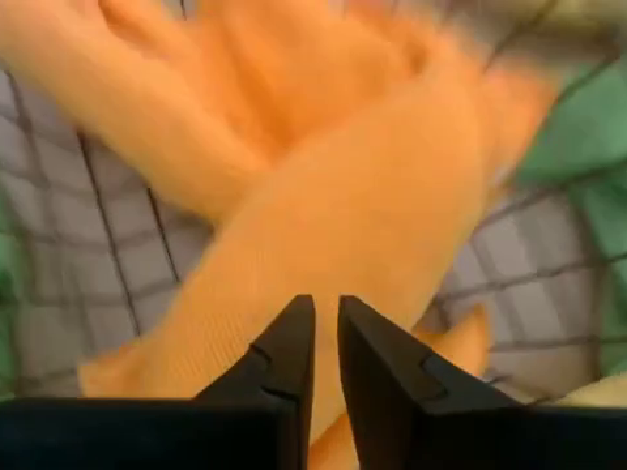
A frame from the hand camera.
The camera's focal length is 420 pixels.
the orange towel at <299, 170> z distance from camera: 14.3 centimetres.
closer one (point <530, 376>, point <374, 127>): Point <374, 127>.
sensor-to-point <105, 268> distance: 20.8 centimetres.
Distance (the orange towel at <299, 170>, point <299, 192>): 0.9 centimetres.
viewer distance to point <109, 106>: 16.3 centimetres.
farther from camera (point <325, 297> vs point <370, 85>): Point <370, 85>.
